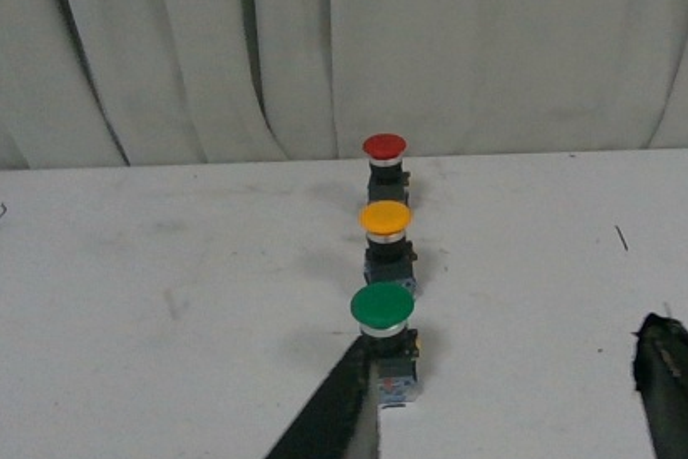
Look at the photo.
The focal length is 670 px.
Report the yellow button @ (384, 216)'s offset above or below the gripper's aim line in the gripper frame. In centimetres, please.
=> 18.1 cm down
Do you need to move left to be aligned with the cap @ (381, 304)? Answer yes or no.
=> Yes
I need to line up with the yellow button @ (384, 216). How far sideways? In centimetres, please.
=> 3.8 cm to the left
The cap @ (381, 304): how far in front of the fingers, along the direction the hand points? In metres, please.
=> Around 0.239 m
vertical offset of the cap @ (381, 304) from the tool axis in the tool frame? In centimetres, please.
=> 18.9 cm down
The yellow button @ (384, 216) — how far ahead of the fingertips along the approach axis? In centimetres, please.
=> Around 32.7 cm
